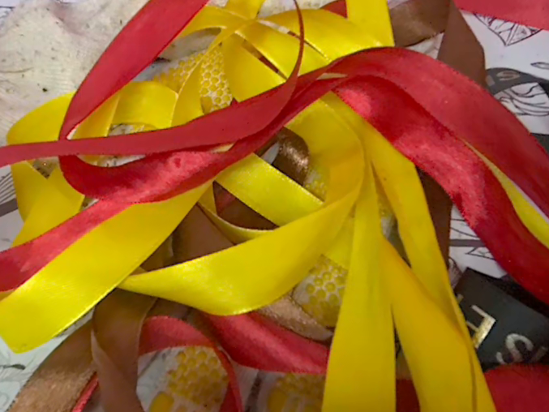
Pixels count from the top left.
**Is the pale knitted glove at [27, 57] nearer to the point the photo was taken from than the ribbons at [229, 194]? Return JSON.**
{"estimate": false}

**Is point [179, 25] nearer to the point the photo was taken from than point [433, 279]? Return JSON.**
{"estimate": false}

**Is point [126, 144] nearer to the point the photo was taken from than point [2, 28]? Return JSON.**
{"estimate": true}

**Is point [522, 56] nearer to the point the photo was taken from than point [353, 70]? Return JSON.**
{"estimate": false}

**From where this photo was taken, how far away is point [128, 190] (mm)? Return JSON.**
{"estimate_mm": 191}

